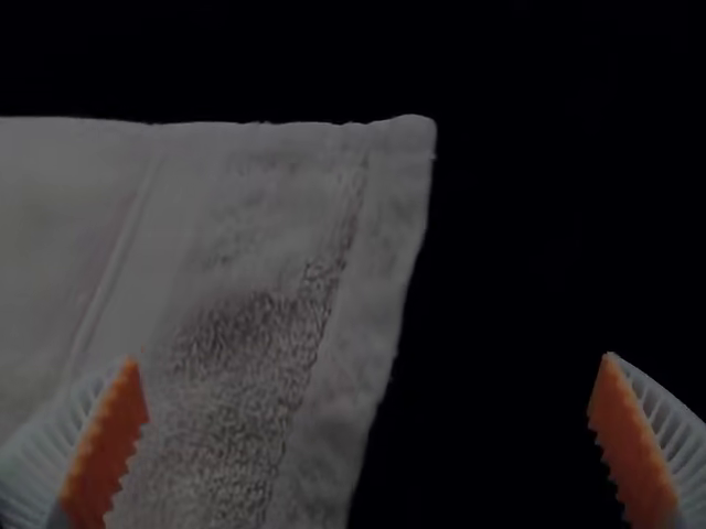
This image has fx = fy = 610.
The z-distance from the camera to the spot at (55, 117) is 0.21 m.
Relative to the camera, the towel at (255, 299) sits at a depth of 0.16 m.
Measured point to point, the spot at (132, 140) and the towel at (255, 299) are 0.08 m apart.
Of the spot at (132, 140) and the spot at (282, 218), the one nearer the lens is the spot at (282, 218).
The distance from the spot at (168, 315) to the spot at (282, 218) is 0.04 m.
